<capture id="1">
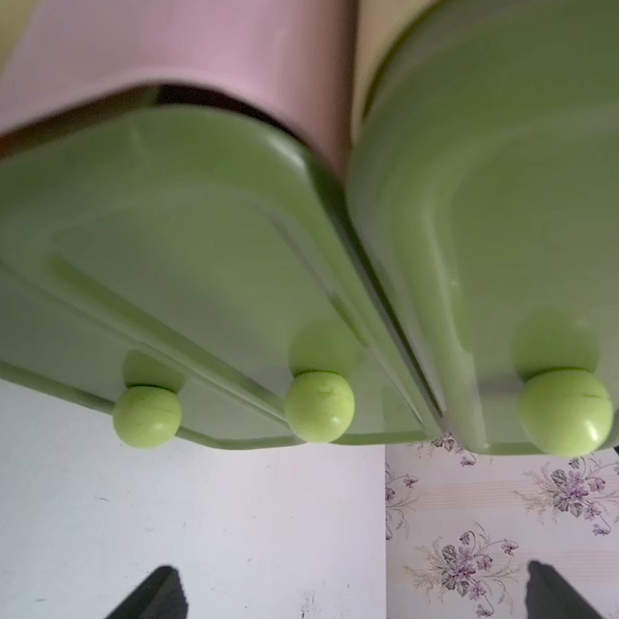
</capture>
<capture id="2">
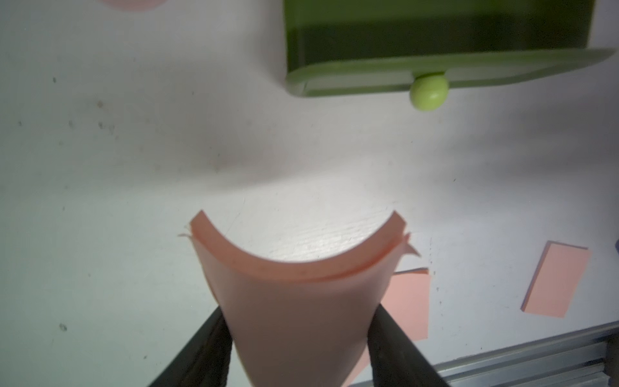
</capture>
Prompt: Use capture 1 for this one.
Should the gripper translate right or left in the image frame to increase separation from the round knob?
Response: right

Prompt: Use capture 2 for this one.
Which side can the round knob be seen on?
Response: right

